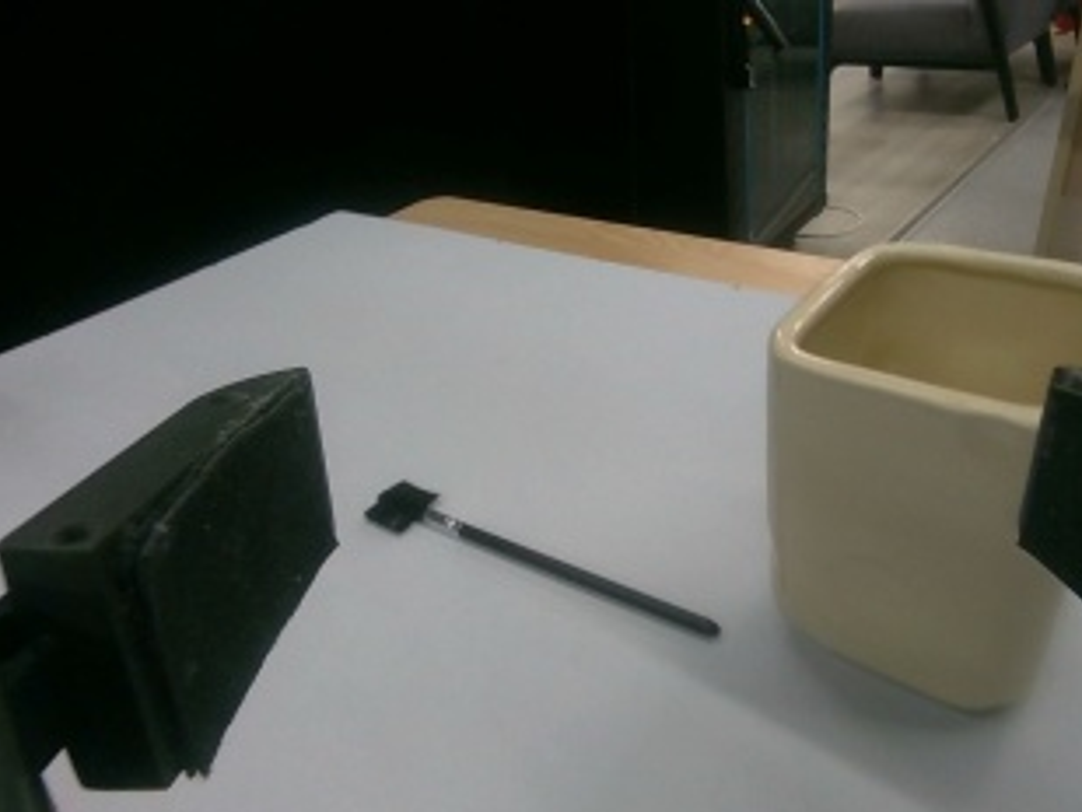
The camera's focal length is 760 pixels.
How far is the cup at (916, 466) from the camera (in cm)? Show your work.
Real size ≈ 12.7 cm
Edges: (851, 659), (989, 255)
Apparent size = sqrt((989 - 851)^2 + (659 - 255)^2) = 427 px
Distance from the camera = focal length * real size / apparent size = 760 * 12.7 / 427 = 22.6 cm
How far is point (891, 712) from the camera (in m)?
0.22
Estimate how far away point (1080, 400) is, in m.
0.08
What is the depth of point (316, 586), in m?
0.29
